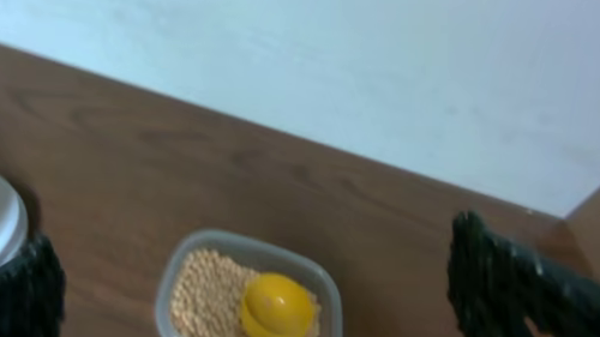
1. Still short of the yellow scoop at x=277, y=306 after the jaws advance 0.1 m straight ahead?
yes
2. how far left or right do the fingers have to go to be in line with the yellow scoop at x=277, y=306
Looks like 0.031 m right.
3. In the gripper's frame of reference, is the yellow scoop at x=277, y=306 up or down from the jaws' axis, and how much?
It's 0.232 m down.
